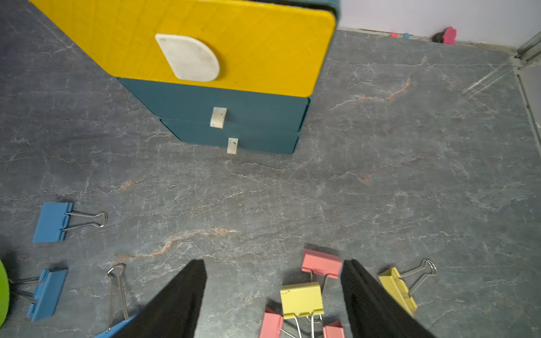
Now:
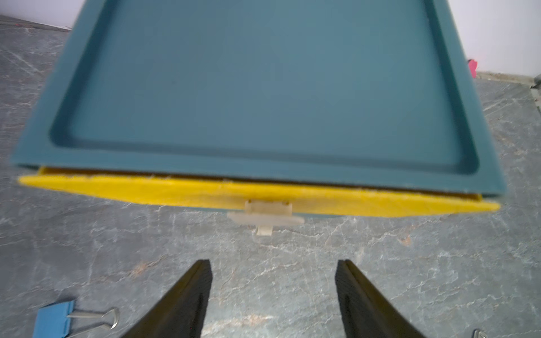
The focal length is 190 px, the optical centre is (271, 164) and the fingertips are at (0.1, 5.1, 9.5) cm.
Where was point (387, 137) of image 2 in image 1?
out of view
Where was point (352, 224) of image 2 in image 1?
[317, 162]
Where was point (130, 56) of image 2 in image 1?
out of view
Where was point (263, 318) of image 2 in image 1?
[228, 231]
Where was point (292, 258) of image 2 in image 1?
[259, 186]
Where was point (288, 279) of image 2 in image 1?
[254, 202]
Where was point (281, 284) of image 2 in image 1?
[246, 205]
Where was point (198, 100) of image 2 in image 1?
out of view
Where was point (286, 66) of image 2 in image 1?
out of view
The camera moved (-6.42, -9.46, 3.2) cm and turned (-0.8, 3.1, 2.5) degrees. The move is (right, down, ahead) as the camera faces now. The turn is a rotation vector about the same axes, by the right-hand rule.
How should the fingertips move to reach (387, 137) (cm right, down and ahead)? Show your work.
Same point in image 1: out of view, so can't triangulate
Depth by eye: about 7.7 cm
Right of the camera = (x - centre x) * depth / focal length = (387 - 271) * 7.7 / 190 = 4.7 cm
Down from the camera = (y - centre y) * depth / focal length = (137 - 164) * 7.7 / 190 = -1.1 cm
From the fingertips = (right, down, depth) - fingertips = (4.7, -1.1, 7.7) - (0.1, 5.1, 9.5) = (4.6, -6.2, -1.8) cm
Between the fingers? no
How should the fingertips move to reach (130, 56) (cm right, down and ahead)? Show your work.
Same point in image 1: out of view, so can't triangulate
Depth by eye: about 7.9 cm
Right of the camera: about -5.9 cm
Down from the camera: about -4.2 cm
From the fingertips = (right, down, depth) - fingertips = (-5.9, -4.2, 7.9) - (0.1, 5.1, 9.5) = (-6.0, -9.3, -1.6) cm
Between the fingers? no
